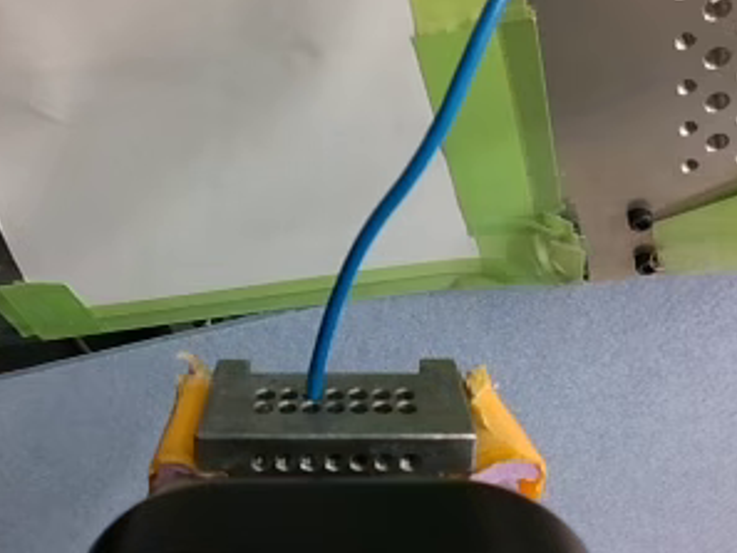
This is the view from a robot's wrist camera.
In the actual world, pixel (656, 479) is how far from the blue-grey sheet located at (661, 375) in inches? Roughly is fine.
4

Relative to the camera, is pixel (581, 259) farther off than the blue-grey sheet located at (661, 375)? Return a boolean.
False

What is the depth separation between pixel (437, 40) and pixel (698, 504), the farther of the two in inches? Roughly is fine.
10

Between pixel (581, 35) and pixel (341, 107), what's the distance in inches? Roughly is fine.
4

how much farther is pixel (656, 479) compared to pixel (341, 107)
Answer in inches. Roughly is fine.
8

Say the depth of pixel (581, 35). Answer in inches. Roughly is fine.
11

